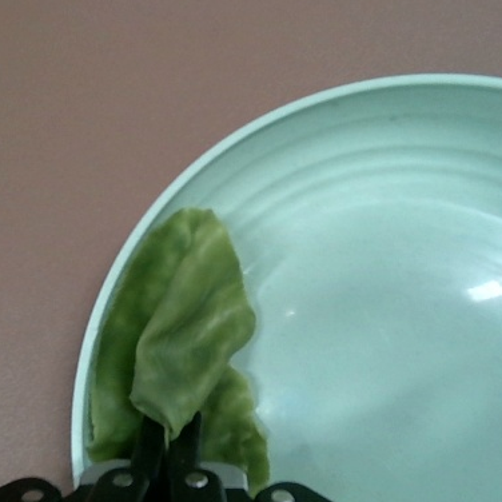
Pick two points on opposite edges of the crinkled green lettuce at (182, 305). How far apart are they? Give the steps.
Real size ≈ 6.2 cm
Opposite edges: (179, 432), (186, 209)
Apparent size = √((186 - 179)² + (432 - 209)²) = 223 px
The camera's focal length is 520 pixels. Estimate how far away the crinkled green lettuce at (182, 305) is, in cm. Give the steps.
Depth = focal length × real size / apparent size = 520 × 6.2 / 223 = 14.5 cm
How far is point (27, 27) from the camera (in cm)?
20.3
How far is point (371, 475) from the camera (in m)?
0.16
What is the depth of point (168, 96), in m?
0.20
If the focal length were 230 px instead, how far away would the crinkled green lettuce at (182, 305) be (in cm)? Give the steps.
Depth = focal length × real size / apparent size = 230 × 6.2 / 223 = 6.4 cm
